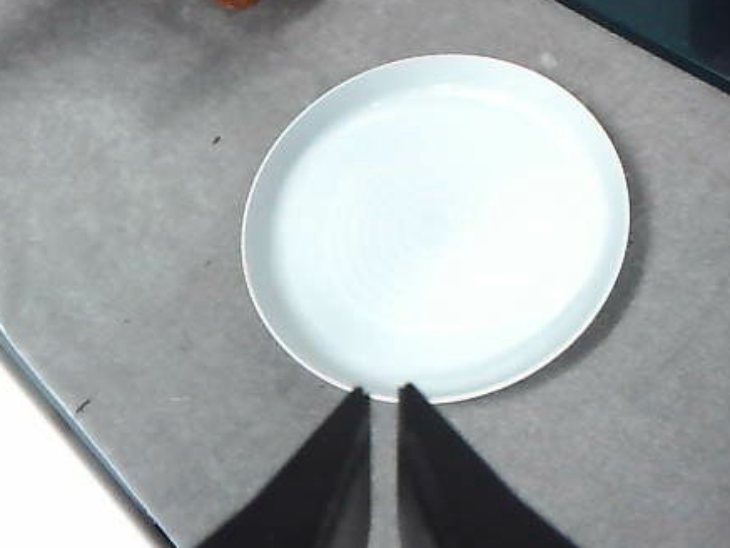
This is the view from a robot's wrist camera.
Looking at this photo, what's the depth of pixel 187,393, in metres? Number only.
0.368
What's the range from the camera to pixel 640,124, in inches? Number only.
14.5
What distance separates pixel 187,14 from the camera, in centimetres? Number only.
47.0
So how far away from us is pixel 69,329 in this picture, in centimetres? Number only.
39.8
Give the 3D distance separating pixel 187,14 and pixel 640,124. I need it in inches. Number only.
11.1
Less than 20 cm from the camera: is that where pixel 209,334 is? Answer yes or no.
No
